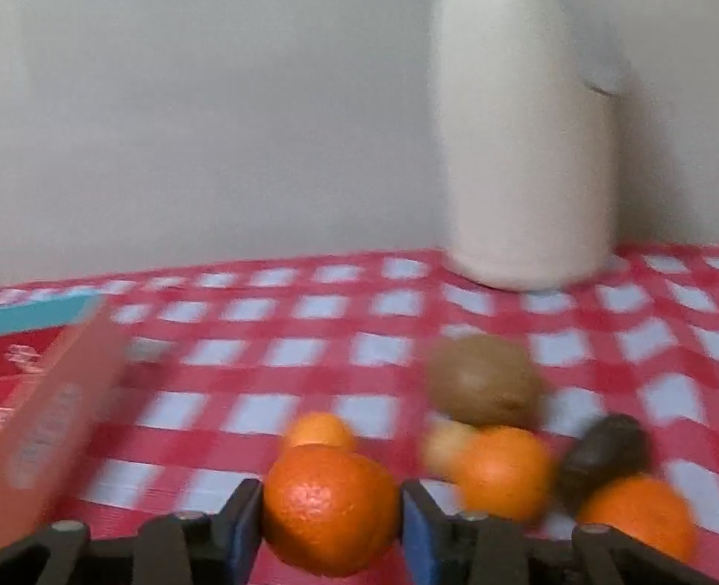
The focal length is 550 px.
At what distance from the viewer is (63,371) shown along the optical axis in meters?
0.26

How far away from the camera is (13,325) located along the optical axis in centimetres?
34.1

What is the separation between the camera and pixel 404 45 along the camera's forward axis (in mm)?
441

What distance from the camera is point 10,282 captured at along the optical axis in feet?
2.08

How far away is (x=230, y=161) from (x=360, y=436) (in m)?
0.35

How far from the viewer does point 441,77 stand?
350 mm

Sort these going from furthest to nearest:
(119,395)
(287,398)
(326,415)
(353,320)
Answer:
1. (353,320)
2. (119,395)
3. (287,398)
4. (326,415)

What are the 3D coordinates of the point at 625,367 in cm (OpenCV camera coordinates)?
(14.5, 3.7, 27.5)

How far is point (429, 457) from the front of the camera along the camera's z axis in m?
0.22

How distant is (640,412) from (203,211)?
17.42 inches

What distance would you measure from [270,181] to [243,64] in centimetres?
11.6

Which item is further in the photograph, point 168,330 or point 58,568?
point 168,330

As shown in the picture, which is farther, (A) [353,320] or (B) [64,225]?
(B) [64,225]

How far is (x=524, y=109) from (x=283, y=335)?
21.1 centimetres

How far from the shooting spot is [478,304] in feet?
1.19

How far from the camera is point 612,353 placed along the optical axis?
290mm

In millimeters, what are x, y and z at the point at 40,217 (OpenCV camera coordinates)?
(-377, -99, 583)

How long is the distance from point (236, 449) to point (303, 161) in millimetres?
313

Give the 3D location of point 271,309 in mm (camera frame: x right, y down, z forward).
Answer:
(-64, 12, 400)

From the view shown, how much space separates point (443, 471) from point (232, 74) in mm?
411

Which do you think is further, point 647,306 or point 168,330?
point 168,330

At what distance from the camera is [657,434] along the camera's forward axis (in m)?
0.22

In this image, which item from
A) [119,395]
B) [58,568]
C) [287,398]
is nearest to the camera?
[58,568]
